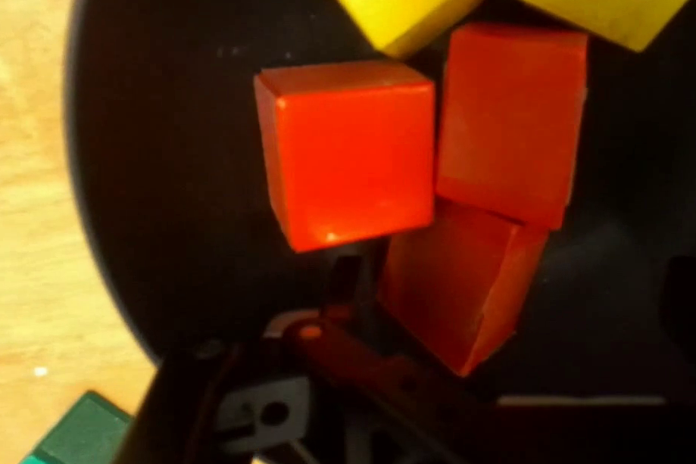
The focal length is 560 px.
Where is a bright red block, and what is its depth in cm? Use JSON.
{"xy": [360, 159], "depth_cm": 12.3}
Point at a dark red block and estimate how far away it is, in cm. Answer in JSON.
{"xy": [454, 281], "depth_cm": 14.3}
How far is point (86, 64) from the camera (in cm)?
9.1
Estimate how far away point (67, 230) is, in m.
0.189
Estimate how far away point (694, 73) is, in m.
0.148
